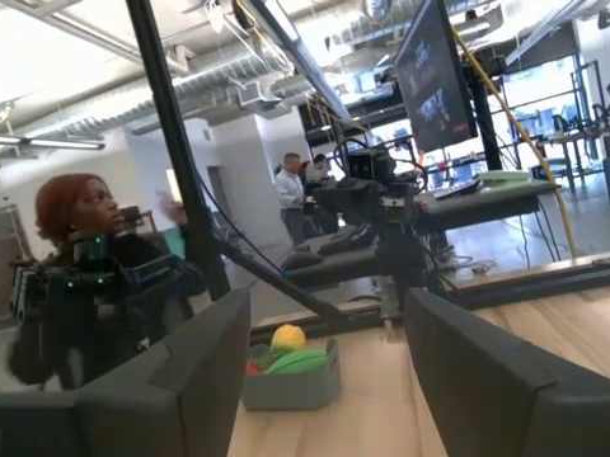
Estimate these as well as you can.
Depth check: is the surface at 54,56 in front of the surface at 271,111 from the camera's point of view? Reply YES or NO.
YES
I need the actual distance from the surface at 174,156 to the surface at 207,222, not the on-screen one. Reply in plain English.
The estimated distance from the surface at 207,222 to the surface at 174,156 is 0.5 feet.
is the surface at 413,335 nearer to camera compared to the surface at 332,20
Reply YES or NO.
YES
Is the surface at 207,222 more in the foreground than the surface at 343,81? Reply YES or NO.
YES
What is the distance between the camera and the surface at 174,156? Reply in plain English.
Relative to the camera, the surface at 174,156 sits at a depth of 2.6 feet.
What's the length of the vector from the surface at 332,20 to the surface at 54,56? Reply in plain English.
The surface at 54,56 lies at a distance from the surface at 332,20 of about 9.5 feet.
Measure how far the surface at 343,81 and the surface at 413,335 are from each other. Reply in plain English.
Measured point to point, the surface at 343,81 and the surface at 413,335 are 17.8 feet apart.
